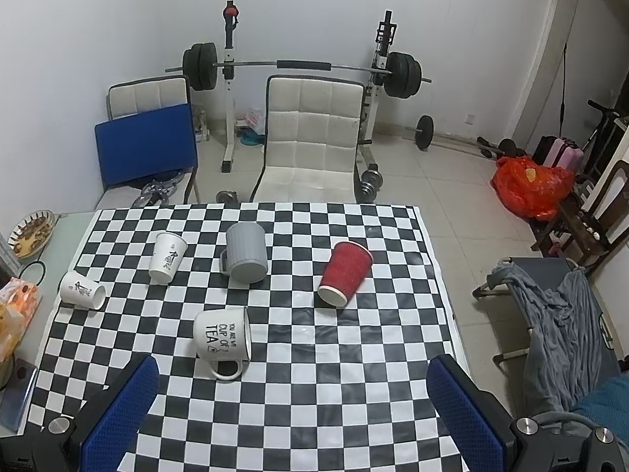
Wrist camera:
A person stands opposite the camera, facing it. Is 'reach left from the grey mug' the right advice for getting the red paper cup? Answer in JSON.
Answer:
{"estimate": "yes"}
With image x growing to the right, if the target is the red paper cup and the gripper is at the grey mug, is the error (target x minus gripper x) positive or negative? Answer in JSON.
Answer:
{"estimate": "positive"}
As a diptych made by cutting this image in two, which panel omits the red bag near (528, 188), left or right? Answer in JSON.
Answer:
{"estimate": "left"}
